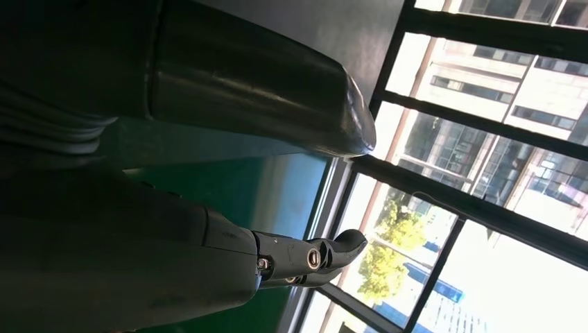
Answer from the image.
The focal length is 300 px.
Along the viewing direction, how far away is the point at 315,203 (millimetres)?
891 millimetres.
